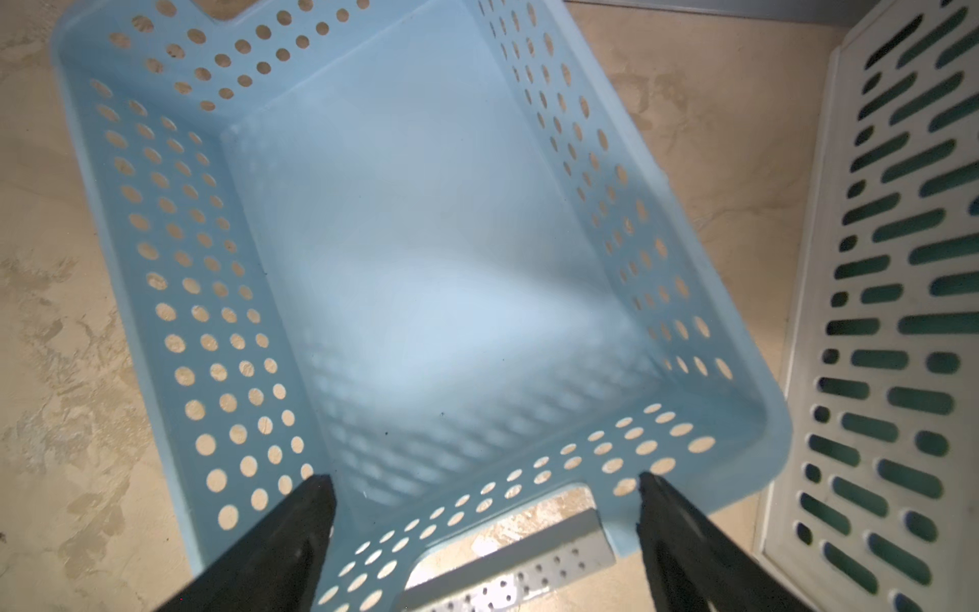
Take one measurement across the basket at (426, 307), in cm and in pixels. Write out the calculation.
True span ≈ 21.8 cm
Edge pixels: (128, 340), (669, 189)
Span in the image = sqrt((669 - 128)^2 + (340 - 189)^2) = 562 px
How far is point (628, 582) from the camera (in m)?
0.182
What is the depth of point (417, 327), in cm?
21.3
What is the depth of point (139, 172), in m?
0.176
